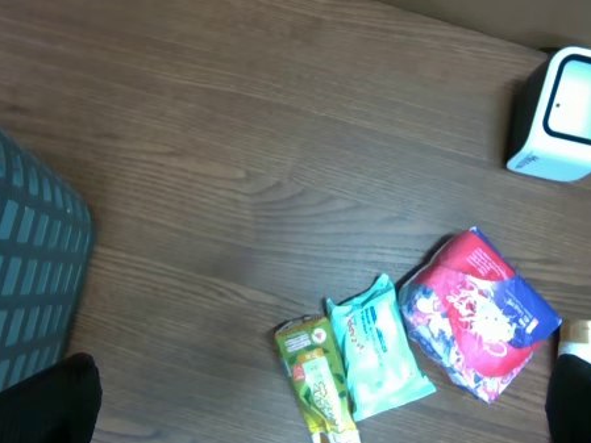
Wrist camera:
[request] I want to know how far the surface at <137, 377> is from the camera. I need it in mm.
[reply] 445 mm
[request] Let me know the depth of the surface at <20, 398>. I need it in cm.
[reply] 7.3 cm
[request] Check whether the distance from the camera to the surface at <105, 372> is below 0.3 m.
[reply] no
